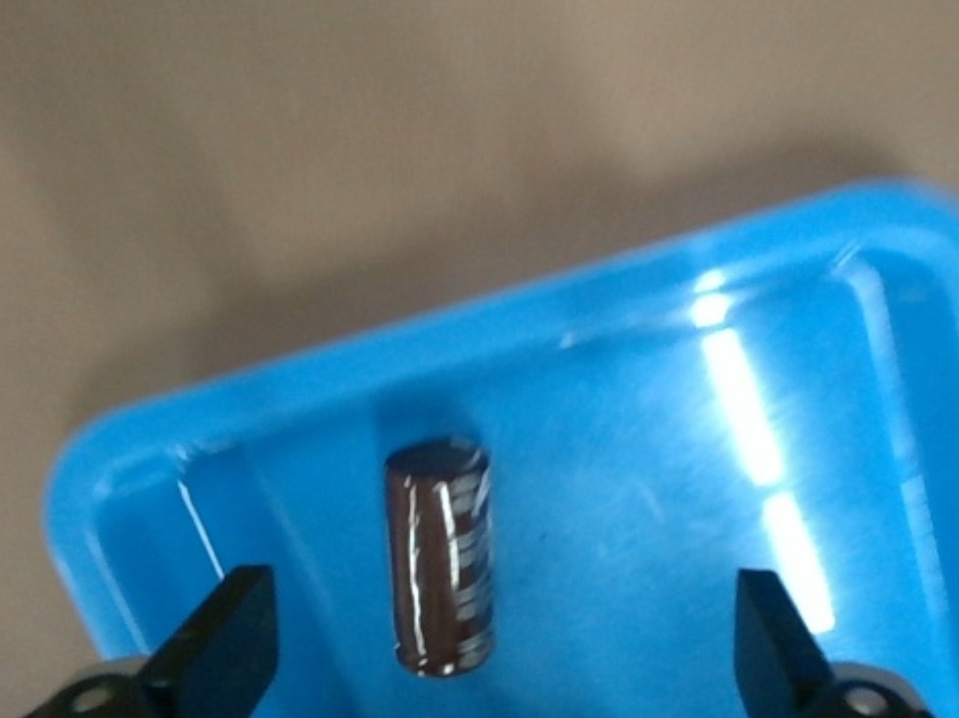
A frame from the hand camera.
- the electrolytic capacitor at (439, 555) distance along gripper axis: 1.9 inches.
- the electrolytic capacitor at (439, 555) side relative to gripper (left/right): Left.
